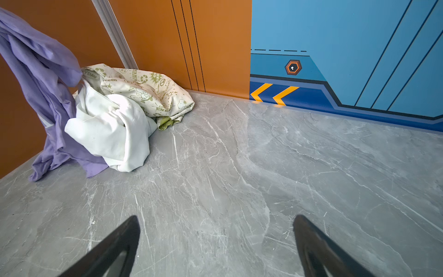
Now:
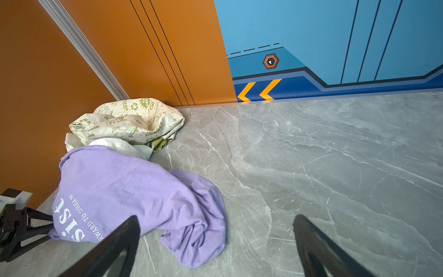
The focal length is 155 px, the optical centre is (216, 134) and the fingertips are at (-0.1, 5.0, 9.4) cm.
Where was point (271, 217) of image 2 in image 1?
[269, 218]
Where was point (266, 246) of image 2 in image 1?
[261, 244]
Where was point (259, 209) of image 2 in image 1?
[259, 208]
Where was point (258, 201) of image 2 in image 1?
[259, 200]
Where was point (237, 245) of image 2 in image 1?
[233, 237]
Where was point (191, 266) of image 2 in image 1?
[186, 248]
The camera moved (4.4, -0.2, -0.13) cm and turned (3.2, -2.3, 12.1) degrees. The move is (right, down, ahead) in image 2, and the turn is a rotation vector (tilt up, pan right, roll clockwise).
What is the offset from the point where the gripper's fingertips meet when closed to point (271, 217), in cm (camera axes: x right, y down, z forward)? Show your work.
Same point in image 1: (269, 218)
Lens distortion: small
With the camera's turn undone = (269, 218) rotated by (-3.2, 2.3, -12.1) degrees = (296, 217)
Disparity in x = 296 - 271 = 25 px
Pixels from centre = 296 - 216 = 80 px
Depth = (focal length * move right - pixels from centre * move ahead) / disparity = (155 * 4.4 - 80 * (-0.13)) / 25 = (682 - (-10.4)) / 25 = 692.4 / 25 = 27.7 cm
Right of the camera ~ 9.8 cm
Down from the camera ~ 14.0 cm
Offset = (right, down, depth) - fingertips = (9.8, 14.0, 27.7) - (-0.1, 5.0, 9.4) = (9.9, 9.0, 18.3) cm
Between the fingers? no
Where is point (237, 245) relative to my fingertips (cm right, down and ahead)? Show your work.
Same point in image 1: (233, 237)
Lens distortion: small
With the camera's turn undone = (233, 237) rotated by (-3.2, 2.3, -12.1) degrees = (263, 244)
Disparity in x = 263 - 237 = 26 px
Pixels from centre = 263 - 216 = 47 px
Depth = (focal length * move right - pixels from centre * move ahead) / disparity = (155 * 4.4 - 47 * (-0.13)) / 26 = (682 - (-6.11)) / 26 = 688.11 / 26 = 26.5 cm
Right of the camera ~ 3.6 cm
Down from the camera ~ 17.8 cm
Offset = (right, down, depth) - fingertips = (3.6, 17.8, 26.5) - (-0.1, 5.0, 9.4) = (3.7, 12.8, 17.1) cm
Between the fingers? no
